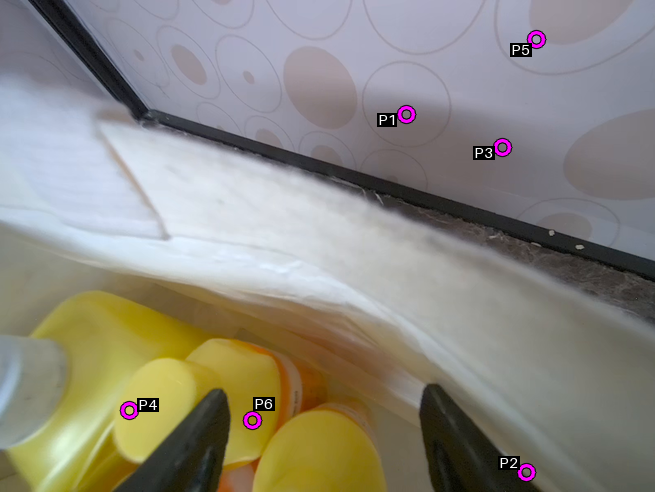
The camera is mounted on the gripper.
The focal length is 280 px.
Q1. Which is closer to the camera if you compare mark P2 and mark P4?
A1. mark P4

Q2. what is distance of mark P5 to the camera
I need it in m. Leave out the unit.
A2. 0.219

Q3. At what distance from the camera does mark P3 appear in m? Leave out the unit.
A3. 0.305

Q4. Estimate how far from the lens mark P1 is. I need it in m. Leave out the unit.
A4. 0.324

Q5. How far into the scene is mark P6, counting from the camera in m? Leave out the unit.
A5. 0.111

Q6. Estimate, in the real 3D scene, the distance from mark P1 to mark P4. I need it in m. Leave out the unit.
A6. 0.343

